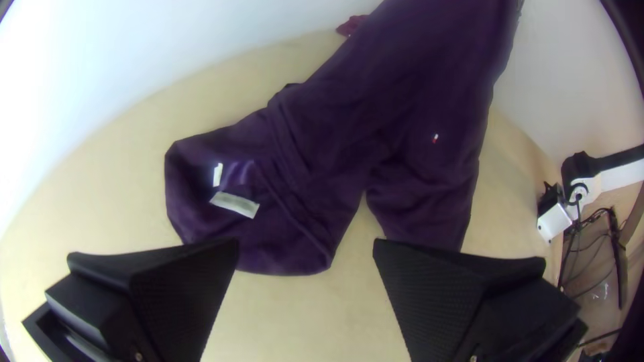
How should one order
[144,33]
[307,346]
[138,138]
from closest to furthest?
[307,346]
[138,138]
[144,33]

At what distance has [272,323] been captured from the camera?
0.545 ft

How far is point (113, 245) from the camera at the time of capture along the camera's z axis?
0.184 m

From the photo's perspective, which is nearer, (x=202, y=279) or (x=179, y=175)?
(x=202, y=279)

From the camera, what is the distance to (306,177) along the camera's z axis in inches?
8.59

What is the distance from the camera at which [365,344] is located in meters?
0.158

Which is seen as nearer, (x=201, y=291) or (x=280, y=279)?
(x=201, y=291)

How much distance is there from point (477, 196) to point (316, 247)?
22.9 cm

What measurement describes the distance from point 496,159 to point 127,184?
547 millimetres

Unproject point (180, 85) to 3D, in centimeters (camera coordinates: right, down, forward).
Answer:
(-21.6, -17.4, 33.3)

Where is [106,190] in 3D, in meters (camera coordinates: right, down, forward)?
(-0.257, 0.007, 0.218)

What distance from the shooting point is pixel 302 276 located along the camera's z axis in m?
0.190

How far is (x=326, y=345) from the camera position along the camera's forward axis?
158 mm

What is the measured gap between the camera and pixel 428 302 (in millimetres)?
62

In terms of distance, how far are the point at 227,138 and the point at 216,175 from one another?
0.043m

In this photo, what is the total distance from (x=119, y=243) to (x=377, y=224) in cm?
27.7

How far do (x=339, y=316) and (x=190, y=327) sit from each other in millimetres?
143

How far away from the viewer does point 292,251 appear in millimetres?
193

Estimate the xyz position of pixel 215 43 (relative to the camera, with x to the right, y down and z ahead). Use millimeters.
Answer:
(-223, -351, 465)

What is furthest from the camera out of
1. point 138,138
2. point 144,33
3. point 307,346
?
point 144,33

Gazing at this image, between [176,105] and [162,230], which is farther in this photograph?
[176,105]

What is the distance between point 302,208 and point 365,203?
6.6cm

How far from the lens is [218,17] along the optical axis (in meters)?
0.414
